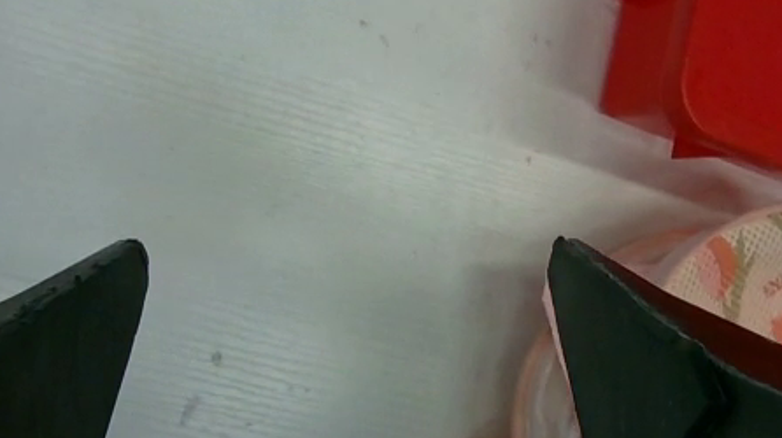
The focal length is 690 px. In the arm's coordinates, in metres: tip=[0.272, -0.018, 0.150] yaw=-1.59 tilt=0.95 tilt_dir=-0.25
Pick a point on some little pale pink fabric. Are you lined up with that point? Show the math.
Little pale pink fabric: at (763, 270)
Where the gripper would land if it went straight down: (266, 218)
Gap right in the picture ≈ 0.205 m
Gap up in the picture ≈ -0.023 m
Picture right, in the arm's axes = (cos(yaw), sin(yaw)) = (cos(-1.59), sin(-1.59)) = (-0.019, -1.000)
Picture up, in the arm's axes = (-sin(yaw), cos(yaw)) = (1.000, -0.019)
Move = gap right × picture right + gap up × picture up = 0.205 × (-0.019, -1.000) + (-0.023) × (1.000, -0.019) = (-0.027, -0.205) m
Target = tip + move = (0.272, -0.018) + (-0.027, -0.205) = (0.245, -0.223) m
Distance to move = √((-0.027)² + (-0.205)²) = 0.207 m
Lined up (within 0.02 m)? 0.207 ≥ 0.02, so no
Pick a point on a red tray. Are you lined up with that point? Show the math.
Red tray: at (779, 44)
Where the gripper would land if it went straight down: (266, 218)
Gap right in the picture ≈ 0.281 m
Gap up in the picture ≈ 0.092 m
Picture right, in the arm's axes = (cos(yaw), sin(yaw)) = (cos(-1.59), sin(-1.59)) = (-0.019, -1.000)
Picture up, in the arm's axes = (-sin(yaw), cos(yaw)) = (1.000, -0.019)
Move = gap right × picture right + gap up × picture up = 0.281 × (-0.019, -1.000) + 0.092 × (1.000, -0.019) = (0.087, -0.283) m
Target = tip + move = (0.272, -0.018) + (0.087, -0.283) = (0.359, -0.301) m
Distance to move = √(0.087² + (-0.283)²) = 0.296 m
Lined up (within 0.02 m)? 0.296 ≥ 0.02, so no
